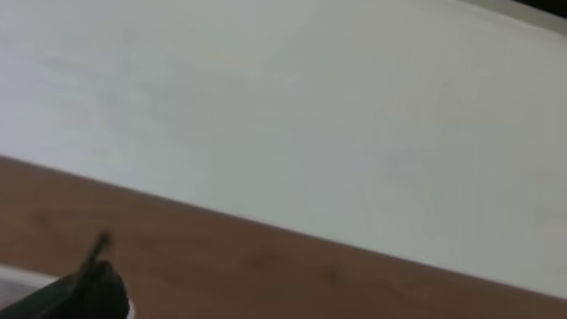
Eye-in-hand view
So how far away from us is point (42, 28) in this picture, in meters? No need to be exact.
0.59 meters
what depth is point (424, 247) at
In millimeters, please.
666 millimeters
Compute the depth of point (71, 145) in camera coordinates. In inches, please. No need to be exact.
25 inches
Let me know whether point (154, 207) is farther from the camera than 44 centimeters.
Yes
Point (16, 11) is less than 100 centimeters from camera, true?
Yes
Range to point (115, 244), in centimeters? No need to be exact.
56 centimeters
